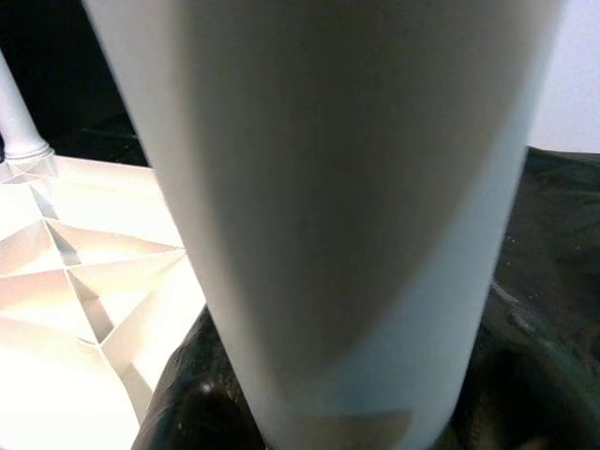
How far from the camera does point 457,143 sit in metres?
0.043

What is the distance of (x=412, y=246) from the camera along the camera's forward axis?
0.157 ft

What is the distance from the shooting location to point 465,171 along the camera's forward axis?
4.5cm

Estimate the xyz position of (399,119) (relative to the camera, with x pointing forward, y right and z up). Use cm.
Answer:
(4.0, 1.0, 1.1)

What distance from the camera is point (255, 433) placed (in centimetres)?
6.0

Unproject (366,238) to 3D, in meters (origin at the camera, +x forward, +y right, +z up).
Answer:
(0.046, 0.008, -0.002)

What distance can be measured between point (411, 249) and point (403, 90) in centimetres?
2.0

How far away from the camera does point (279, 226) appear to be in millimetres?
46

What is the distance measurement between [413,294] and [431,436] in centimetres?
2.4

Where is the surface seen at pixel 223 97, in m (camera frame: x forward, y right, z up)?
(0.040, -0.008, 0.013)

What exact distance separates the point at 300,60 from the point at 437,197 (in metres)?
0.022

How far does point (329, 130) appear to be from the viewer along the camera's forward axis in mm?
40

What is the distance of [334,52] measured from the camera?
36mm

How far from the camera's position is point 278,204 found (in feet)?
0.145

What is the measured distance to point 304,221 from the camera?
45 mm

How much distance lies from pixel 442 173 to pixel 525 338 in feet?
0.109
